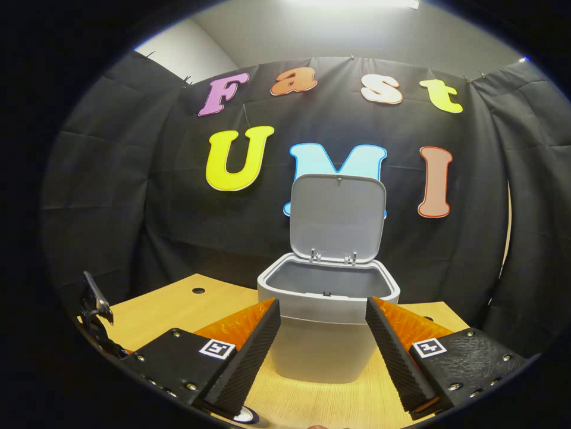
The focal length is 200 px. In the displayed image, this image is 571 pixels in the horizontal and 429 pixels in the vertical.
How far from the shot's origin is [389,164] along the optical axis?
21.54 inches

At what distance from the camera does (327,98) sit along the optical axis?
61.6 cm

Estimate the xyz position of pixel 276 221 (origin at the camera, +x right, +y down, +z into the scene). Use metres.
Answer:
(-0.031, 0.027, 0.664)

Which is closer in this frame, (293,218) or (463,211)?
(293,218)

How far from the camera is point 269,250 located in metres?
0.680

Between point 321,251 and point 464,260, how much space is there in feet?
2.122

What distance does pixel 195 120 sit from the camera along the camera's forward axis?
766 millimetres

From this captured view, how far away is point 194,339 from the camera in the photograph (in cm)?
6.9

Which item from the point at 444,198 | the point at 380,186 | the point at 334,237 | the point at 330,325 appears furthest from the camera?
the point at 444,198

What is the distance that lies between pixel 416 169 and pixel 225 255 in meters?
0.820

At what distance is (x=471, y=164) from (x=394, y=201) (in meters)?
0.418

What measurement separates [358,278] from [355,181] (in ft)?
0.781

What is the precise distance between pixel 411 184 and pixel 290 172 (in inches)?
16.80

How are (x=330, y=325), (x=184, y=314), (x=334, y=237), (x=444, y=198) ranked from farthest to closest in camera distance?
(x=444, y=198) → (x=184, y=314) → (x=334, y=237) → (x=330, y=325)

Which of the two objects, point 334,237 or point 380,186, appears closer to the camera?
point 380,186

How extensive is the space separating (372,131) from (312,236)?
19.44 inches

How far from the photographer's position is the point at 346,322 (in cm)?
20.2

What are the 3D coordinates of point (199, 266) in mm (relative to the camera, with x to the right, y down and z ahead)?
(-414, 265, 794)

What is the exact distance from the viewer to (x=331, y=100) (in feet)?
2.007

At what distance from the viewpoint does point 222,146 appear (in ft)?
2.345

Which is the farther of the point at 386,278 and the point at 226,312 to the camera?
the point at 226,312

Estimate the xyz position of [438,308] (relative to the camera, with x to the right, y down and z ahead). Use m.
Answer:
(0.589, 0.435, 0.478)

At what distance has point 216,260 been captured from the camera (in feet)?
2.489
